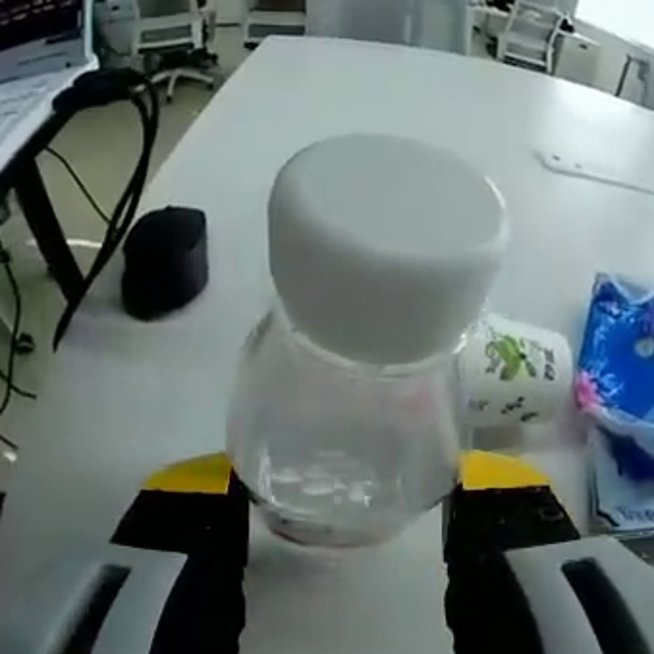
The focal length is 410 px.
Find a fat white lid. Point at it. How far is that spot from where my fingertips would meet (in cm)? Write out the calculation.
Where the fingertips would meet: at (337, 433), depth ≈ 12.4 cm
Fat white lid: at (386, 230), depth ≈ 5.1 cm
Forward = object depth − fingertip depth = 5.1 − 12.4 = -7.3 cm
Right of the fingertips ≈ 0.8 cm
Down from the fingertips ≈ -5.6 cm
Total distance = √(forward² + right² + down²) = √((-7.3)² + 0.8² + (-5.6)²) = 9.2 cm
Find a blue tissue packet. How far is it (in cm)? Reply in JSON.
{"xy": [631, 355], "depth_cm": 22.1}
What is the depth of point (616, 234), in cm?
36.9
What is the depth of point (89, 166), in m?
1.757
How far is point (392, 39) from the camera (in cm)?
93.3
